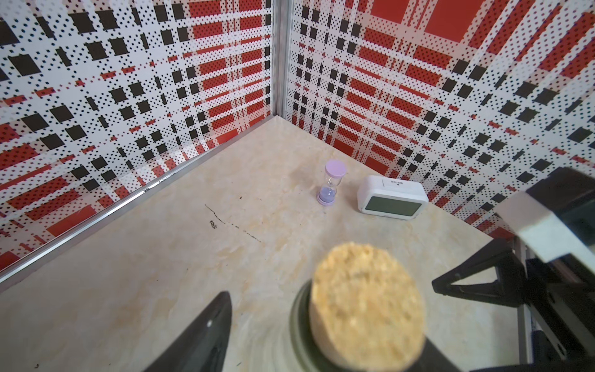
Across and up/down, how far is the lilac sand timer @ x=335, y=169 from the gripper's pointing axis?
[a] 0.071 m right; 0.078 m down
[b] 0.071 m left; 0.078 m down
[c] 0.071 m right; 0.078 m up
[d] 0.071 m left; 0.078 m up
[a] 0.071 m right; 0.078 m down
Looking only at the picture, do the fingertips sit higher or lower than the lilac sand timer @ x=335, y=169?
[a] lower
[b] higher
[a] lower
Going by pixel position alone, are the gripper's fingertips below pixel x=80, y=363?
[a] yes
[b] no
[b] no
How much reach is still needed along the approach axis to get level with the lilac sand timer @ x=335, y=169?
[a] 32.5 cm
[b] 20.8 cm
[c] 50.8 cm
[a] 32.5 cm
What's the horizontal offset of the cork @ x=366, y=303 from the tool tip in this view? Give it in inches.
0.6 in right
